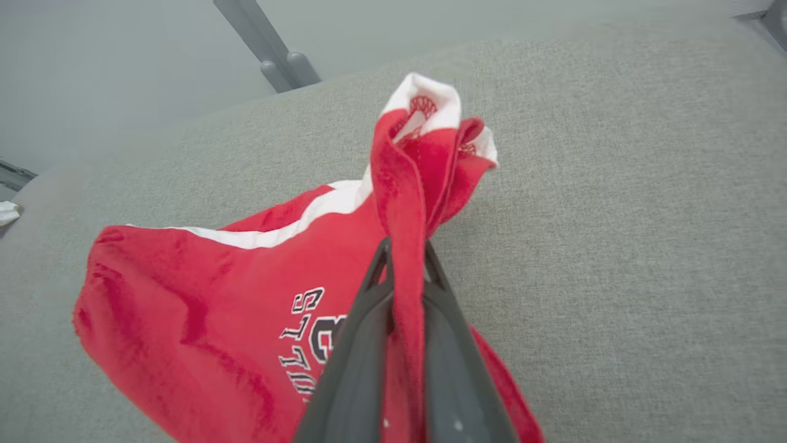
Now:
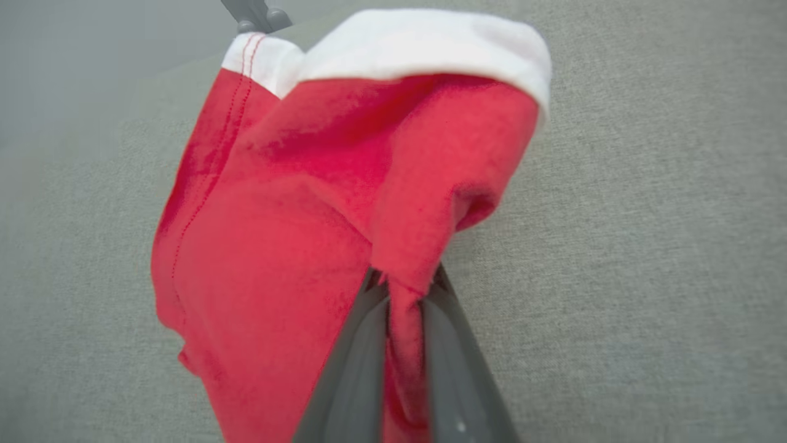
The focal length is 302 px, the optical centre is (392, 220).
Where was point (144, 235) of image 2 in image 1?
hidden
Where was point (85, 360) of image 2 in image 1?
[108, 391]
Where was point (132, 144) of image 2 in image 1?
[158, 195]
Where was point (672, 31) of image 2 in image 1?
[628, 139]
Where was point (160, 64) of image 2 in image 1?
[189, 96]
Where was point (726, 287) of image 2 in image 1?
[635, 396]
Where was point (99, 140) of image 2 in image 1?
[130, 186]
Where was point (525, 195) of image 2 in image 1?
[476, 291]
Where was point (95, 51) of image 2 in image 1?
[132, 82]
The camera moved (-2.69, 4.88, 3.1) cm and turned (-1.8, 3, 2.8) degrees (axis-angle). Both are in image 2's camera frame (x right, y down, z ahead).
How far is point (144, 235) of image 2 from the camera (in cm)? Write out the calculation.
Match in image 1: hidden, so can't triangulate
Depth ≈ 22.3 cm
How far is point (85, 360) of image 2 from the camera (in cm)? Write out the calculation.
Match in image 1: (108, 391)
Lens distortion: too large to triangulate
Depth ≈ 19.8 cm
